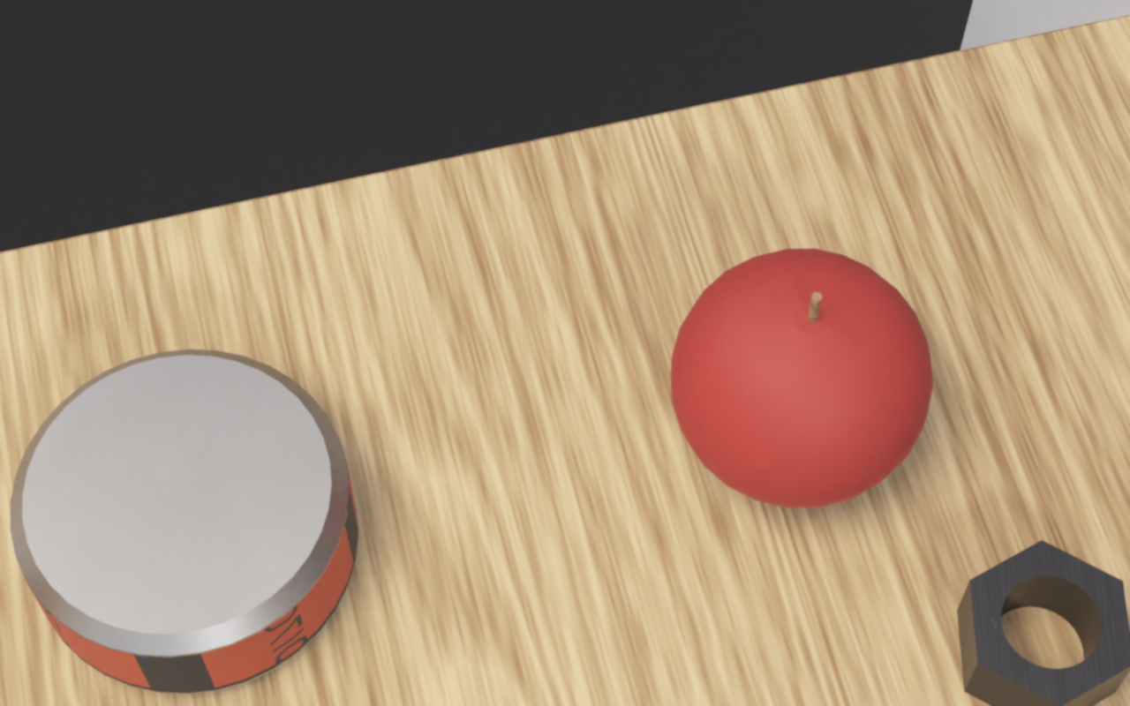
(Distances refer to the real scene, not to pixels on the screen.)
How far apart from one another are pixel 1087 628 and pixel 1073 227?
127mm

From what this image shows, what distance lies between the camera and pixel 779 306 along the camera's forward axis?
0.518m

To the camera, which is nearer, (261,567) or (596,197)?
(261,567)

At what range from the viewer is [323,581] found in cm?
52.0

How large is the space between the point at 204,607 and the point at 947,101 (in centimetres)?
26.9

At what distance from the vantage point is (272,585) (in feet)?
1.674

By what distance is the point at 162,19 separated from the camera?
91.0cm

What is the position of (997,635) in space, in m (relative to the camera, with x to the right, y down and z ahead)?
(0.107, 0.070, 0.519)

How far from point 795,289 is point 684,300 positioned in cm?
7.4

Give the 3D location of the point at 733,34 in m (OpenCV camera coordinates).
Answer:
(0.082, -0.156, 1.024)

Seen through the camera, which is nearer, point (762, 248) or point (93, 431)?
point (93, 431)

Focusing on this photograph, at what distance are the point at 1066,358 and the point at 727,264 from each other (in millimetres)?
98

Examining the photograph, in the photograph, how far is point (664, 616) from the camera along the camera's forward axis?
0.544 meters

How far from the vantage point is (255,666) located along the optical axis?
0.525 metres

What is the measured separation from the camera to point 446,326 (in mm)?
586

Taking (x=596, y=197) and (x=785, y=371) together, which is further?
(x=596, y=197)

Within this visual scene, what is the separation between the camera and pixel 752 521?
55.7cm
